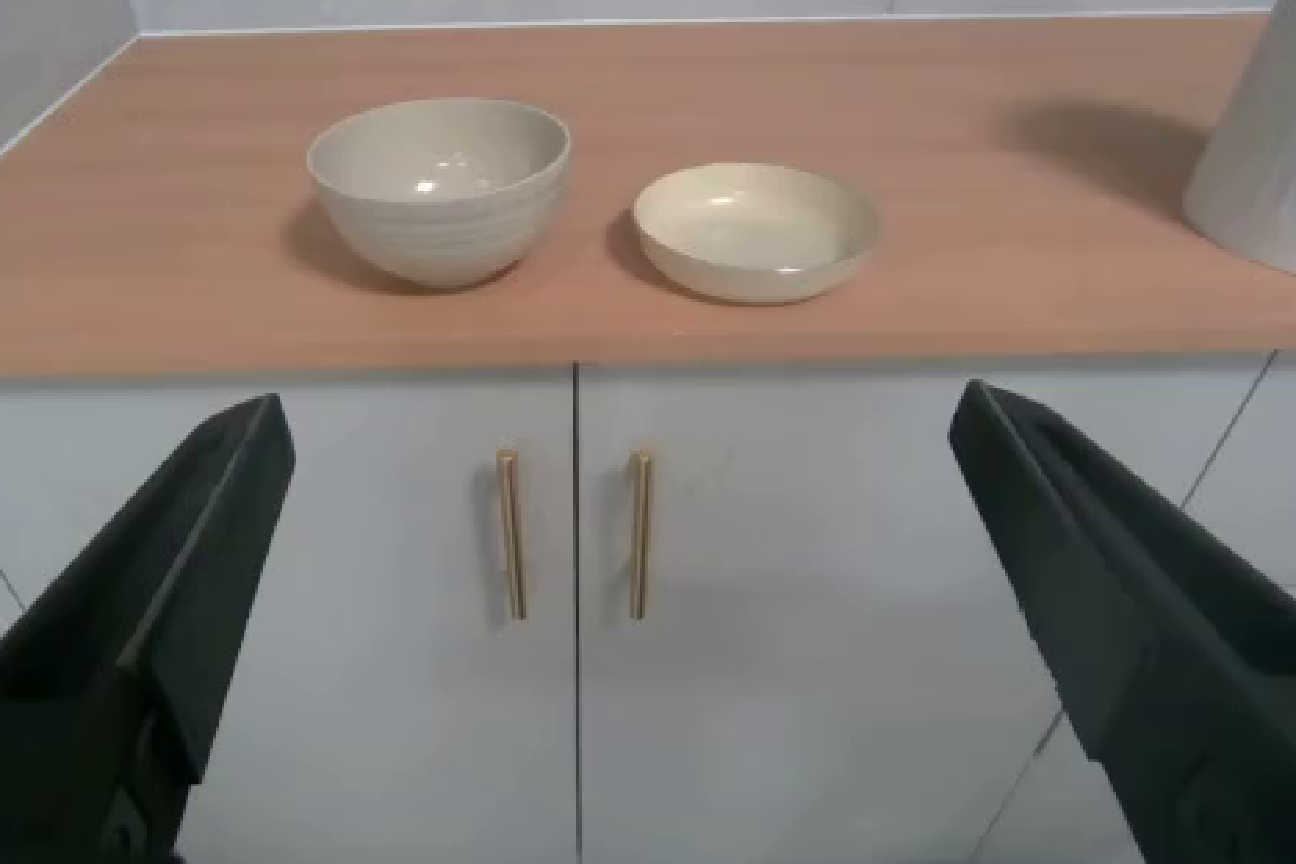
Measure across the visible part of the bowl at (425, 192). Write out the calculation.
True size ≈ 12.5 cm
Endpoints: (319, 192), (563, 192)
Size in pixels = 563 − 319 = 244 px
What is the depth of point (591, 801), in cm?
85.0
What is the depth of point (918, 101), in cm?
76.2
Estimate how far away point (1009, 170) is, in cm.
65.8
